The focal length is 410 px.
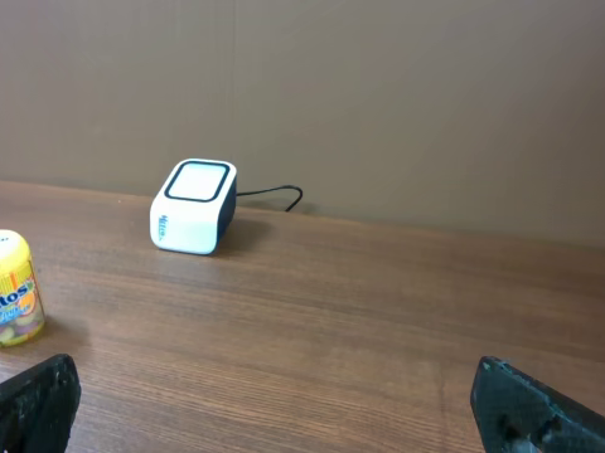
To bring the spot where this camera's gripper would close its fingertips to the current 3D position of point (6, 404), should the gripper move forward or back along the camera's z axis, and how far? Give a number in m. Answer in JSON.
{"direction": "back", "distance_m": 0.027}

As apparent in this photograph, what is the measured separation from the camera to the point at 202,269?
0.481m

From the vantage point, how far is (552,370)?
0.372 meters

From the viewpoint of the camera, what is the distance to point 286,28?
0.555 metres

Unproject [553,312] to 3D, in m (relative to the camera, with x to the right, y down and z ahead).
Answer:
(0.267, 0.092, 0.452)

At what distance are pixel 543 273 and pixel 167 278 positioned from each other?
46.0cm

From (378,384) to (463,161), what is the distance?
1.227ft

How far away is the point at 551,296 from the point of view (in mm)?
480

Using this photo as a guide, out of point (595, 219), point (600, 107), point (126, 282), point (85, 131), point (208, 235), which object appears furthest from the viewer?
point (85, 131)

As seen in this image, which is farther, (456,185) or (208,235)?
(456,185)

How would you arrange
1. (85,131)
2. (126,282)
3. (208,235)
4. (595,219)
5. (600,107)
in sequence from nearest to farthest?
1. (126,282)
2. (208,235)
3. (600,107)
4. (595,219)
5. (85,131)

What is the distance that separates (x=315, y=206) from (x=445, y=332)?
30.8 centimetres

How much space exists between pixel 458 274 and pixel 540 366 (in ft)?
0.499

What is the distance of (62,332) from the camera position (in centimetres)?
36.4

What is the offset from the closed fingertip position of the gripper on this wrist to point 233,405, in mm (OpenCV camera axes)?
(-46, 102, 214)

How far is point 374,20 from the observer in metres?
0.536

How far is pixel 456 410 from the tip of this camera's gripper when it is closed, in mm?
281

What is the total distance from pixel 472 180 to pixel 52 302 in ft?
1.828

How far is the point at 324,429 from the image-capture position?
0.976ft

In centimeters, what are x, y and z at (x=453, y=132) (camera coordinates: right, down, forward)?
(20.7, -13.0, 57.9)

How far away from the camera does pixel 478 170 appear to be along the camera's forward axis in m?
0.595

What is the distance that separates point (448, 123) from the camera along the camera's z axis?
575mm

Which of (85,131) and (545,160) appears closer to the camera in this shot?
(545,160)

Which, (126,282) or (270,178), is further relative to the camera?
(270,178)

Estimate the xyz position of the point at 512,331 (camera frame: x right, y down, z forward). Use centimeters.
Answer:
(20.7, 10.4, 41.7)

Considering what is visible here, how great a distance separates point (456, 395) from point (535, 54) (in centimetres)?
43.2

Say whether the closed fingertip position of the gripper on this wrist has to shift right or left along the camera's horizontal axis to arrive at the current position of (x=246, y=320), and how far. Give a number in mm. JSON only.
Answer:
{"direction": "left", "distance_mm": 50}
